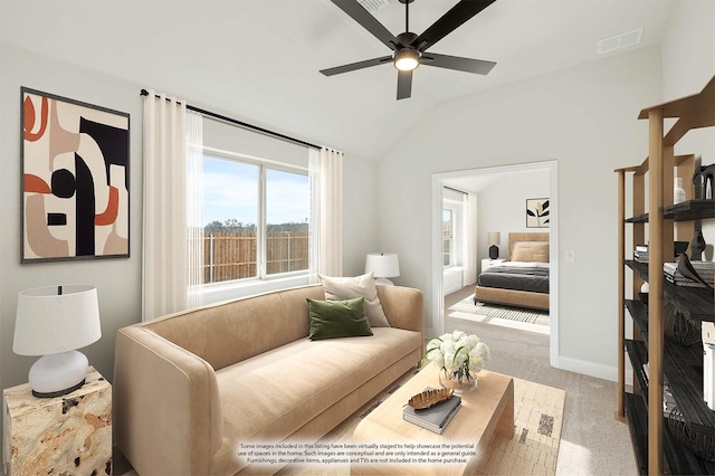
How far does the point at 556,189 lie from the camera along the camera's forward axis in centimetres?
320

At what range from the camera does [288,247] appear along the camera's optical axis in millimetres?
3570

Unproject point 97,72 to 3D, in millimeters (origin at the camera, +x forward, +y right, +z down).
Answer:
(2023, -1637, -1046)

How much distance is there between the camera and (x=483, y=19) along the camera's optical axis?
7.86 ft

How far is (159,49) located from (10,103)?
2.76ft

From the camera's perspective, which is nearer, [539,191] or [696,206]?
[696,206]

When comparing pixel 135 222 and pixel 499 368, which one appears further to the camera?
pixel 499 368

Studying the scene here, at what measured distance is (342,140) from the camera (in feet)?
12.4

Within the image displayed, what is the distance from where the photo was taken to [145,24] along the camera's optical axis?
1.92 m

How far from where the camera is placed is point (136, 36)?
1955 millimetres

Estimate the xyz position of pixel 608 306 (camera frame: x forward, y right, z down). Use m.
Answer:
(2.99, 2.33, 0.64)

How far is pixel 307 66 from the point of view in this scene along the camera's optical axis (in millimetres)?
2682

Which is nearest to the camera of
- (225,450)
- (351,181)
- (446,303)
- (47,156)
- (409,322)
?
(225,450)

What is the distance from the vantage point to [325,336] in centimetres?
275

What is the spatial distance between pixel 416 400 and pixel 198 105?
262 centimetres

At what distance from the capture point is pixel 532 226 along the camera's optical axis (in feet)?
23.9

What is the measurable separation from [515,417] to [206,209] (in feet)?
9.79

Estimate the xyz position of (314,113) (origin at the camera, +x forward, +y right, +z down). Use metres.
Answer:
(3.21, -0.43, -1.25)

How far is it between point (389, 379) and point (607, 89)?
3262mm

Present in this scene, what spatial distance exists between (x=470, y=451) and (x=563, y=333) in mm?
2372

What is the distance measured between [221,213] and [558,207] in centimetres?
324

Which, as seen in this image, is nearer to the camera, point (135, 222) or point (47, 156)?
point (47, 156)

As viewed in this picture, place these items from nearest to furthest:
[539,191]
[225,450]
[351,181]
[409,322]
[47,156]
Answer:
[225,450], [47,156], [409,322], [351,181], [539,191]
